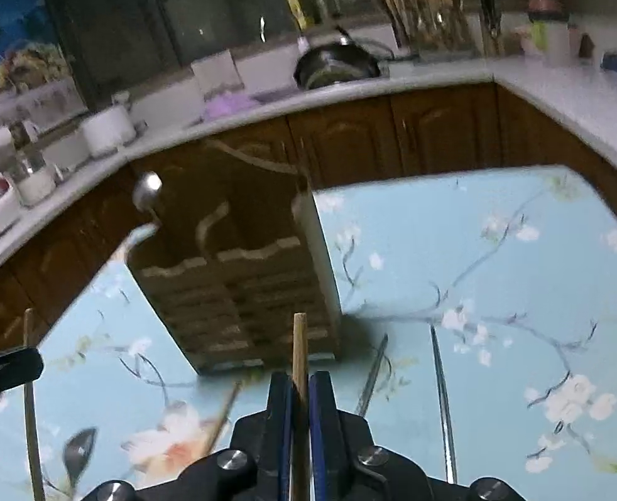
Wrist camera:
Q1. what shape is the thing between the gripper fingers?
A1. long, thin and straight

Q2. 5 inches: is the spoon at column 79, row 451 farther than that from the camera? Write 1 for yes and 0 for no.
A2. 1

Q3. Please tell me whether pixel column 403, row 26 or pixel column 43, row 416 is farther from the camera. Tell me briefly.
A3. Pixel column 403, row 26 is deeper.

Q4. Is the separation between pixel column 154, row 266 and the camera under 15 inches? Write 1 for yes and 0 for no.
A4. 1

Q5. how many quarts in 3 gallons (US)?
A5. 3 US gallons is 12 quarts.

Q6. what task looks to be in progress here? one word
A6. Sorting

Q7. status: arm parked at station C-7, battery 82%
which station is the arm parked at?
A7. station C-7

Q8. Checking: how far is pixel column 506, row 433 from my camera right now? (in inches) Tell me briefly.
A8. It's 8.3 inches away.

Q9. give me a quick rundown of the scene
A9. A black two-finger gripper is holding a thin wooden stick over a table with a blue floral cover. A brown utensil holder stands on the table with loose sticks and a dark spoon lying around. Behind it is a kitchen counter with wooden cabinets and a dark pan on top.

